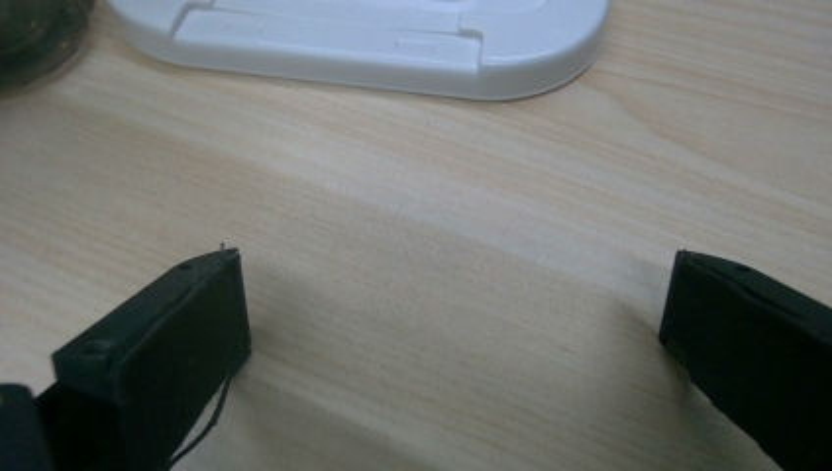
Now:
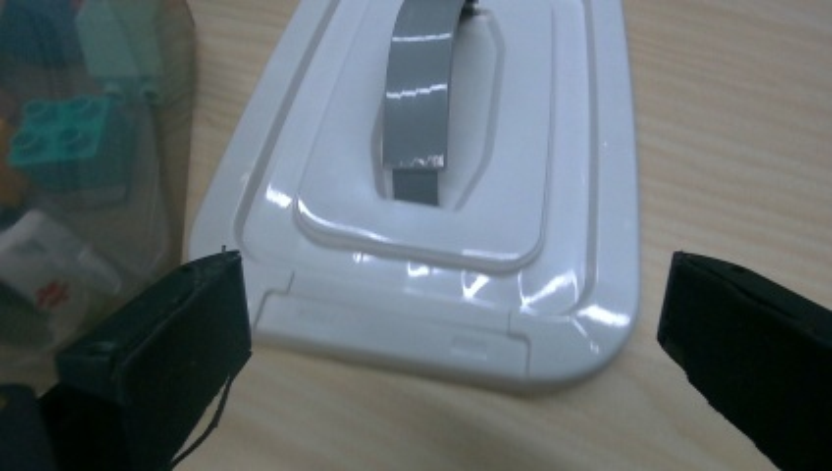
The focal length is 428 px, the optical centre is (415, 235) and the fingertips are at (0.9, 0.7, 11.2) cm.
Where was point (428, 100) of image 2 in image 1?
out of view
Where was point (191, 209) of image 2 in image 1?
out of view
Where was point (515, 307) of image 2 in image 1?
[467, 7]
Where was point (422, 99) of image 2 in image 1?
out of view
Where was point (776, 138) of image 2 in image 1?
out of view
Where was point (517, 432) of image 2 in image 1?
[470, 135]
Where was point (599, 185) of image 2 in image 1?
out of view
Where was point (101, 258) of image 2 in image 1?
out of view
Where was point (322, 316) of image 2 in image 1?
[250, 27]
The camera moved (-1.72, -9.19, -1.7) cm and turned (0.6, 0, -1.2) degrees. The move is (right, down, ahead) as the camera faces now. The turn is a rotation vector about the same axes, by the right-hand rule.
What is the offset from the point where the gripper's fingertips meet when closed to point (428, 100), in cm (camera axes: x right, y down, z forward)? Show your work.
In image 1: out of view, so can't triangulate
Estimated depth ≈ 15.3 cm
Right of the camera = (x − centre x) × depth ÷ focal length = (428 − 415) × 15.3 ÷ 428 = 0.5 cm
Down from the camera = (y − centre y) × depth ÷ focal length = (100 − 235) × 15.3 ÷ 428 = -4.8 cm
Offset = (right, down, depth) − fingertips = (0.5, -4.8, 15.3) − (0.9, 0.7, 11.2) = (-0.4, -5.5, 4.1) cm
If I closed now, would that point be between the fingertips? no
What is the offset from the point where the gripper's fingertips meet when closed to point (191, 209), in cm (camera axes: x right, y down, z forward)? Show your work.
In image 1: out of view, so can't triangulate
Estimated depth ≈ 17.5 cm
Right of the camera = (x − centre x) × depth ÷ focal length = (191 − 415) × 17.5 ÷ 428 = -9.2 cm
Down from the camera = (y − centre y) × depth ÷ focal length = (209 − 235) × 17.5 ÷ 428 = -1.1 cm
Offset = (right, down, depth) − fingertips = (-9.2, -1.1, 17.5) − (0.9, 0.7, 11.2) = (-10.1, -1.8, 6.3) cm
If I closed now, would that point be between the fingertips? no
